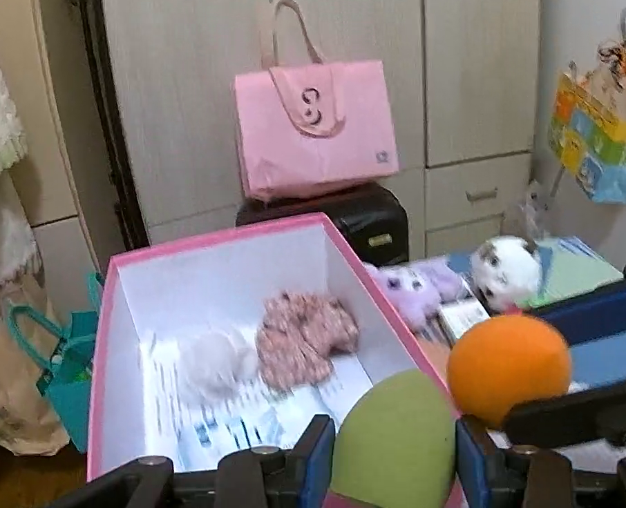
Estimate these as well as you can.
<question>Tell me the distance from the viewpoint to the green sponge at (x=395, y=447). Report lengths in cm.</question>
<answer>It's about 13.4cm away.</answer>
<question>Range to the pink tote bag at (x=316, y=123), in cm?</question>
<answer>The depth is 101.6cm.</answer>
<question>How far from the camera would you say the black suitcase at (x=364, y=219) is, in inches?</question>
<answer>Looks like 40.3in.</answer>
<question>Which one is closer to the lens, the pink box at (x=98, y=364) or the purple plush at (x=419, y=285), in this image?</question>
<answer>The pink box.</answer>
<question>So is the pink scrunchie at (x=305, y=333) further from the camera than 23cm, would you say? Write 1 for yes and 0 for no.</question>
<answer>1</answer>
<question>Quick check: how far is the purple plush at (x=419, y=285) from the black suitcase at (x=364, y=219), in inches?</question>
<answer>It's about 21.6in.</answer>
